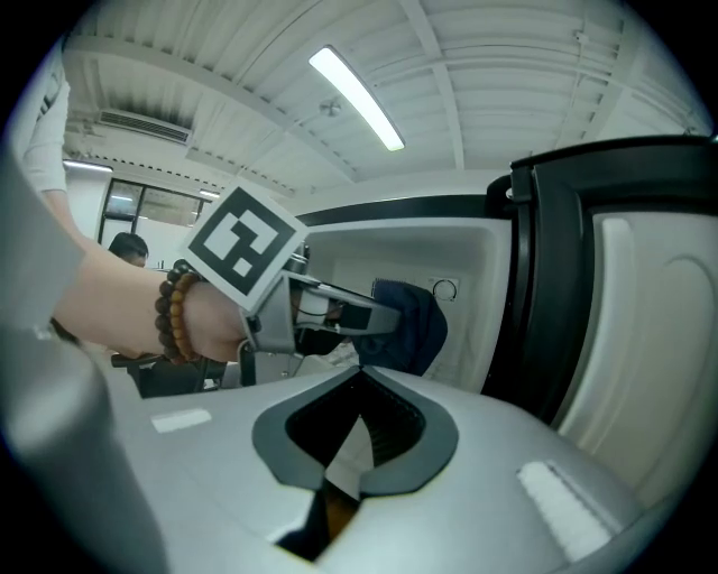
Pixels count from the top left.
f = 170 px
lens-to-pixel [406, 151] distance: 191 centimeters.
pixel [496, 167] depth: 159 centimeters.
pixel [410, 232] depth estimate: 16 centimeters.
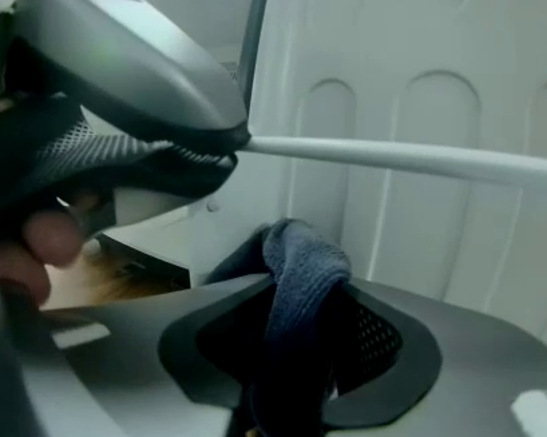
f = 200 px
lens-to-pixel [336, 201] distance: 11 centimeters.
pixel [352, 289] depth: 8 centimeters.
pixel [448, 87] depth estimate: 6 centimeters.
